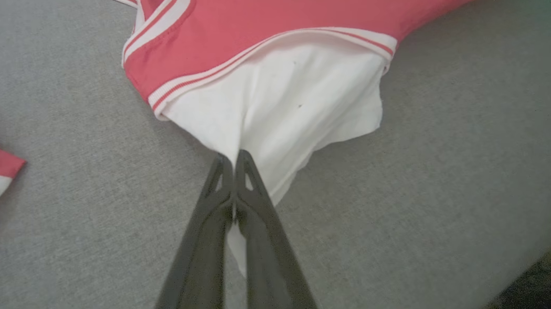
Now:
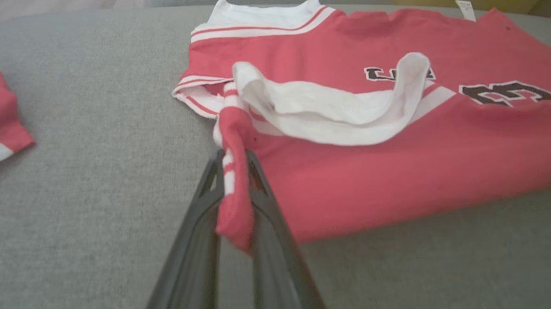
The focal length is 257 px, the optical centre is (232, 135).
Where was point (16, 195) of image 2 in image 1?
[38, 213]
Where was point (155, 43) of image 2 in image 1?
[89, 18]
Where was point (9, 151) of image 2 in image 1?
[7, 179]
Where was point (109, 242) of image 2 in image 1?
[145, 218]
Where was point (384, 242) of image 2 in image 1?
[352, 142]
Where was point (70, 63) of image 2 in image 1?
[9, 68]
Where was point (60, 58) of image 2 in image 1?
out of view
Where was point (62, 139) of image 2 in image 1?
[51, 149]
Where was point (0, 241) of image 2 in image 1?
[49, 254]
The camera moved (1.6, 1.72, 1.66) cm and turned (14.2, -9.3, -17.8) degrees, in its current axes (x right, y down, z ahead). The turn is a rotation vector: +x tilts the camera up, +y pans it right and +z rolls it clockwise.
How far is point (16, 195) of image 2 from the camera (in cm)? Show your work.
Same point in image 1: (38, 213)
Lens distortion: too large to triangulate
Depth by eye: about 14.6 cm
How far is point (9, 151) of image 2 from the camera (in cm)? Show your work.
Same point in image 1: (7, 179)
Lens distortion: too large to triangulate
Depth by eye: about 15.6 cm
